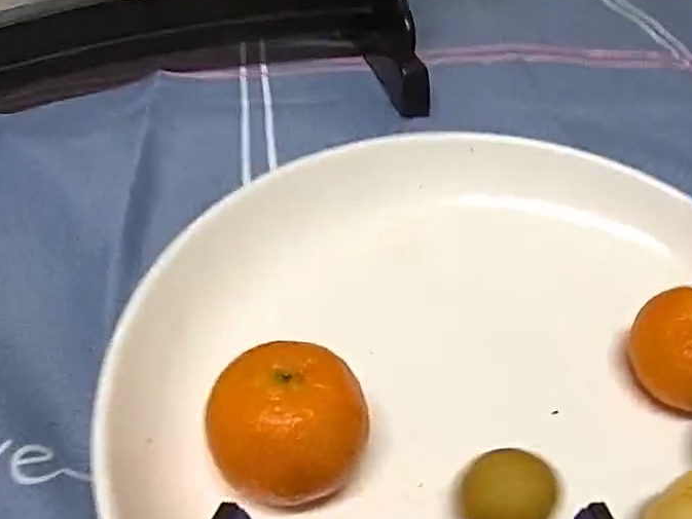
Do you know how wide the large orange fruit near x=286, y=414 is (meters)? 0.044
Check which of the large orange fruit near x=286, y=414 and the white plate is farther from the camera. white plate
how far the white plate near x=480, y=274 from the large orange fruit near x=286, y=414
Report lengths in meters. 0.114
